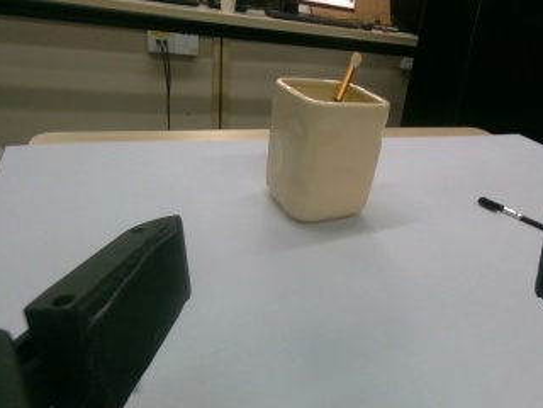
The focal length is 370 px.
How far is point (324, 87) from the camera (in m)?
0.35
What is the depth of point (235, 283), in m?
0.25
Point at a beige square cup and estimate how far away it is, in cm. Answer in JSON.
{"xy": [324, 138], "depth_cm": 28.5}
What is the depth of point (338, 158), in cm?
30.0
